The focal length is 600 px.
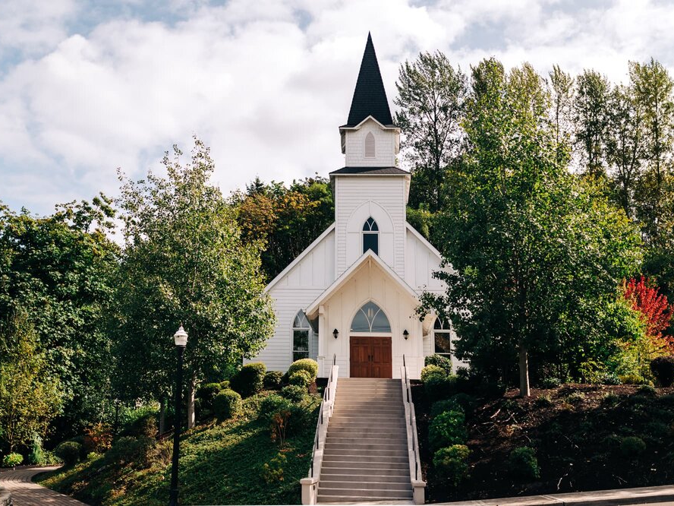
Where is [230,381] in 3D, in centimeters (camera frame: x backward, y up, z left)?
(-2381, -510, 425)

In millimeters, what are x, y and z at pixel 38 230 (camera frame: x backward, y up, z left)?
(-28664, 1076, 14354)

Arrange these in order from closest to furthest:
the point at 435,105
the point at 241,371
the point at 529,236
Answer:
1. the point at 529,236
2. the point at 241,371
3. the point at 435,105

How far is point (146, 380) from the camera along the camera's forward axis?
19711mm

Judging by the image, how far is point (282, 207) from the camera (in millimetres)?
45328

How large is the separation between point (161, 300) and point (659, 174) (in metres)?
30.7

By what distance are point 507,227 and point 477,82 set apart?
28704mm

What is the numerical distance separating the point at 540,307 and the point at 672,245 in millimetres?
19528

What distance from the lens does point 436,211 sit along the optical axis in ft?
145

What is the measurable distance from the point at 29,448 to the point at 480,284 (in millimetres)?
21158

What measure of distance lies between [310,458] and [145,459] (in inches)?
215

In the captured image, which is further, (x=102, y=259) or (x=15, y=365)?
(x=102, y=259)

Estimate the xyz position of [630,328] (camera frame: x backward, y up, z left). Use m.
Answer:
(-17.63, -2.22, -8.64)

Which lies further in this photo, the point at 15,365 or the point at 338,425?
the point at 15,365

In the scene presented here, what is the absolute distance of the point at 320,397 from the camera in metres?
21.4

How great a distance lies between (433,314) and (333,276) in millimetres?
6050

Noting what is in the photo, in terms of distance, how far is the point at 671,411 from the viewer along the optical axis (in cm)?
1605

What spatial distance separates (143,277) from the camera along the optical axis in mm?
19757

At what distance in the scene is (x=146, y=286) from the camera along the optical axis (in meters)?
19.2

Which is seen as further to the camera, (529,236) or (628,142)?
(628,142)

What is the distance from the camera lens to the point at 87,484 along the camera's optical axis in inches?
736

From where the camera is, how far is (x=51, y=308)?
2773cm

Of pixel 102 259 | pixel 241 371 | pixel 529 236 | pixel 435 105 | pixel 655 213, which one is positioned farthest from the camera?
pixel 435 105
